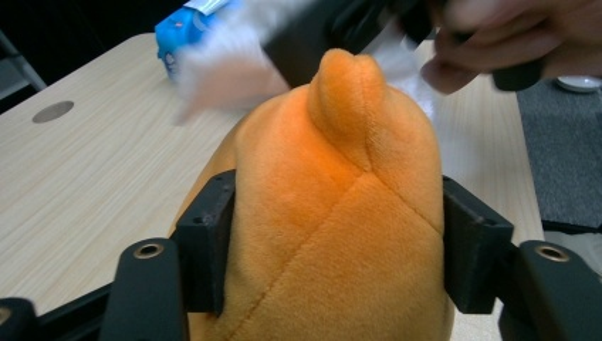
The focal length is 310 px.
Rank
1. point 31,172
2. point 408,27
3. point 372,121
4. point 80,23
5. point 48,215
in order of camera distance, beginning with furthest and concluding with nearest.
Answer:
point 80,23
point 31,172
point 48,215
point 408,27
point 372,121

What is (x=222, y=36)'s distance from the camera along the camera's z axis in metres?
0.09

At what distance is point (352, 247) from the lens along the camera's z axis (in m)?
0.07

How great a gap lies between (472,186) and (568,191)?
985 mm

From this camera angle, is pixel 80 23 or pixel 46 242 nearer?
pixel 46 242

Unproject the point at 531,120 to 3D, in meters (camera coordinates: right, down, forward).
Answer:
(0.872, -0.188, 1.145)

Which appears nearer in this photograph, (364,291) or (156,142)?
(364,291)

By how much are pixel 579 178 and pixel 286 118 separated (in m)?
1.22

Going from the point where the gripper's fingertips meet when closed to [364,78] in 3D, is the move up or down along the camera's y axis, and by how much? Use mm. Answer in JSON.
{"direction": "up", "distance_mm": 28}

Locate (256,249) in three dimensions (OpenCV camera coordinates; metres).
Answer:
(-0.010, 0.018, 0.070)

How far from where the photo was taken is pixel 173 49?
33.9cm

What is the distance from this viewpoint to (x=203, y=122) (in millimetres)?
315

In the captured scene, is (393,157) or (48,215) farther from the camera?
(48,215)

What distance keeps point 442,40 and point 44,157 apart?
377mm

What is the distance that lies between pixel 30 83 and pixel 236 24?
207.7 cm

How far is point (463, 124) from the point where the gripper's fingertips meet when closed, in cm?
19.5

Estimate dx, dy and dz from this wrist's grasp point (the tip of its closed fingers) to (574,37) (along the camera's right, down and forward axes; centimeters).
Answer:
(11.5, -6.7, 2.8)

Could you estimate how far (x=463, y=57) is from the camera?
0.15 metres

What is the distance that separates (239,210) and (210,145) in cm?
22.3

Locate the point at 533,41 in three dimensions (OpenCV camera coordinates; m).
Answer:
(0.106, -0.058, 0.138)

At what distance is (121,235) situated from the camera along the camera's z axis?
22.4cm

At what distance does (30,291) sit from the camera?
20.1cm

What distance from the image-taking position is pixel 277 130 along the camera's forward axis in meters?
0.08

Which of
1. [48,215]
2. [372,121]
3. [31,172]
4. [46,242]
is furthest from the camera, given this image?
[31,172]

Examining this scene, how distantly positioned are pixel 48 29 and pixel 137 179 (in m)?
1.52

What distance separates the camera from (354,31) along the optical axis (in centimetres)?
9.9

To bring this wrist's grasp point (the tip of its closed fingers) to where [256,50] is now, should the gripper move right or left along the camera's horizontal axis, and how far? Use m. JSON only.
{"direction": "left", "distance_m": 0.024}
